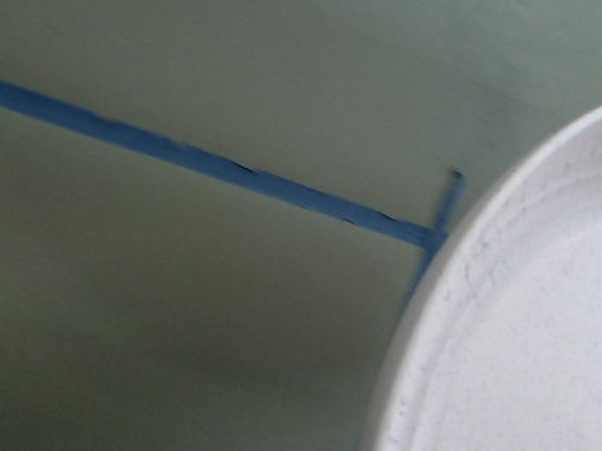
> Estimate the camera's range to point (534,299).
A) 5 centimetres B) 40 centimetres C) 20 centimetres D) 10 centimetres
C
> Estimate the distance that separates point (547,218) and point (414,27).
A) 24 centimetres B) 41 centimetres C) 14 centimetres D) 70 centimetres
C
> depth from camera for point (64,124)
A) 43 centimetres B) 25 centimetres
B
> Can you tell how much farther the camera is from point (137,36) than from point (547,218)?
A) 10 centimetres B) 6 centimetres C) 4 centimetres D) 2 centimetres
B
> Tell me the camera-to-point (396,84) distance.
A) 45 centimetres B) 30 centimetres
B
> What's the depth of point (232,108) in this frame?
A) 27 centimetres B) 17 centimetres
A
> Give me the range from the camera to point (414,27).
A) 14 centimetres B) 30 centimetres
B
